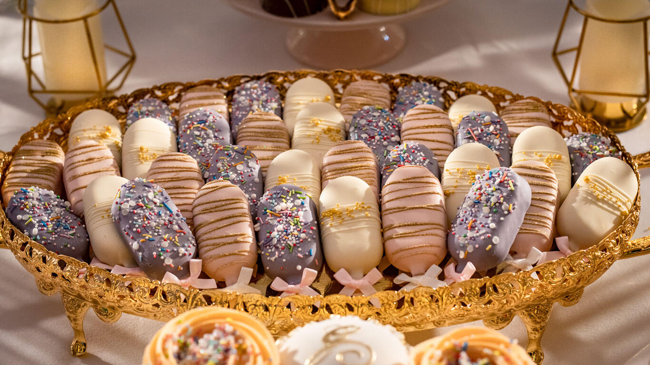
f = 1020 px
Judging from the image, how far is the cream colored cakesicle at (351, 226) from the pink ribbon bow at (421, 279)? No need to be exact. 0.06 metres
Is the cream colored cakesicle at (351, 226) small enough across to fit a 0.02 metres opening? No
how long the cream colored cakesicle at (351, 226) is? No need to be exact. 0.07 metres
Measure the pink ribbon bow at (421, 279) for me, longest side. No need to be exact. 0.03 metres
